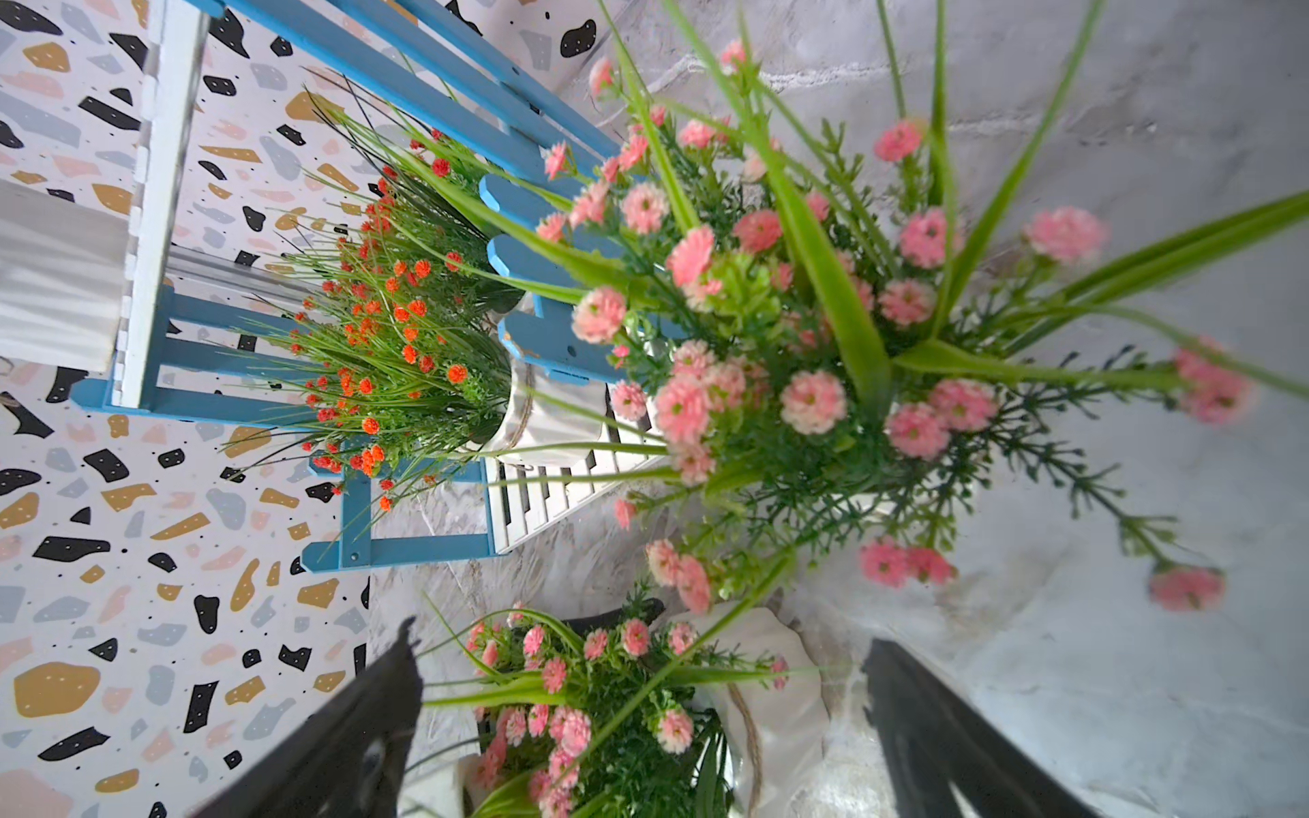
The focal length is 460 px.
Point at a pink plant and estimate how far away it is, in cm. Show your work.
Pixel: (815, 393)
Opposite edges: (782, 404), (845, 400)
Span in the image = √((845 − 782)² + (404 − 400)²) = 63 px
True span ≈ 1.1 cm
Depth = focal length × true span ÷ span in the image = 460 × 1.1 ÷ 63 = 8.0 cm
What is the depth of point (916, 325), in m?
0.101
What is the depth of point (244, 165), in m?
0.595
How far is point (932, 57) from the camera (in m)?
0.247
